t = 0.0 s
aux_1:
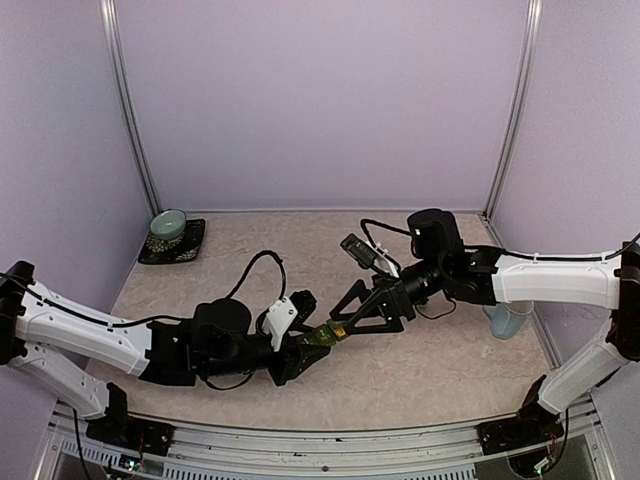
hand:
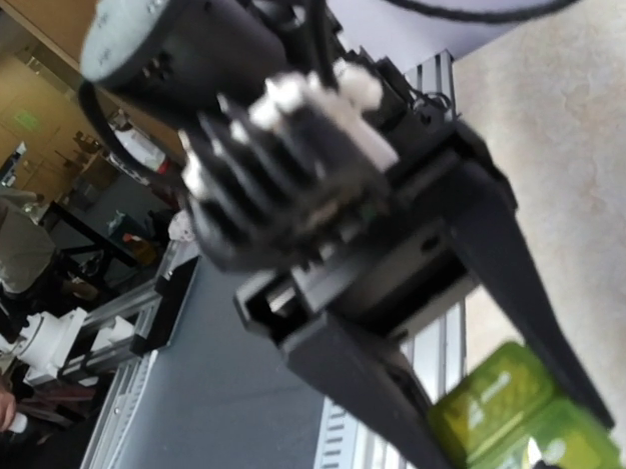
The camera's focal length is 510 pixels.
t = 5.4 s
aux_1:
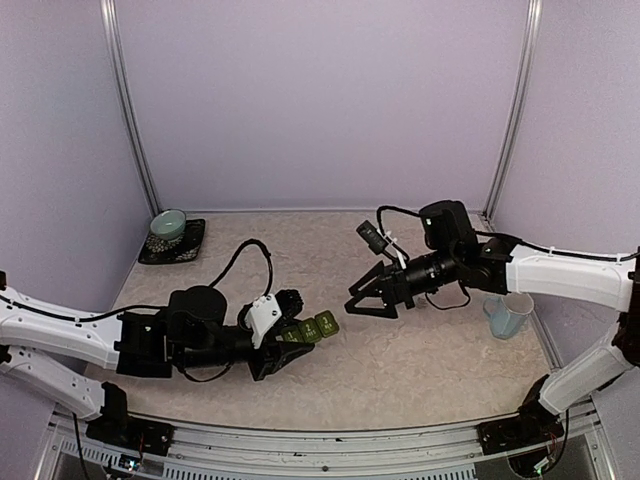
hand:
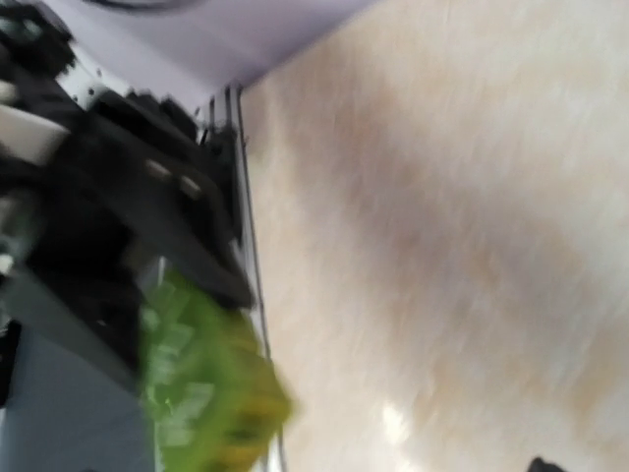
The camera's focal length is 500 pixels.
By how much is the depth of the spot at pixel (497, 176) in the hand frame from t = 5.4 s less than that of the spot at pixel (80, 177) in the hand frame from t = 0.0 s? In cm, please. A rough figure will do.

419

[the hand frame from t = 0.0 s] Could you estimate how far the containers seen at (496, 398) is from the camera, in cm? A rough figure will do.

15

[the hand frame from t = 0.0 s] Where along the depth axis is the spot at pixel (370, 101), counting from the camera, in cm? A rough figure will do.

13

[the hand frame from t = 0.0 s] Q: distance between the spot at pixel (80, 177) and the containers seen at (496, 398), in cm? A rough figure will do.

499

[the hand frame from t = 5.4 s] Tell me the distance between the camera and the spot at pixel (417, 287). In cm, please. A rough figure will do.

36

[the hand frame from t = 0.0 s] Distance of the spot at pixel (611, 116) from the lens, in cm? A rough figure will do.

40

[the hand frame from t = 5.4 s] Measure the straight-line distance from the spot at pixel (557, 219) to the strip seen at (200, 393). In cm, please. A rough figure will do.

28

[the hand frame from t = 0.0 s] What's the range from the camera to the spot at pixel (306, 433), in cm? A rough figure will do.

42

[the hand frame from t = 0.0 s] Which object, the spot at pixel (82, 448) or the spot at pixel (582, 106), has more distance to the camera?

spot at pixel (82, 448)

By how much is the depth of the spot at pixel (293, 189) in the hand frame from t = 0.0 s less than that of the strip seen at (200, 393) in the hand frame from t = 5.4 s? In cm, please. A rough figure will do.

5

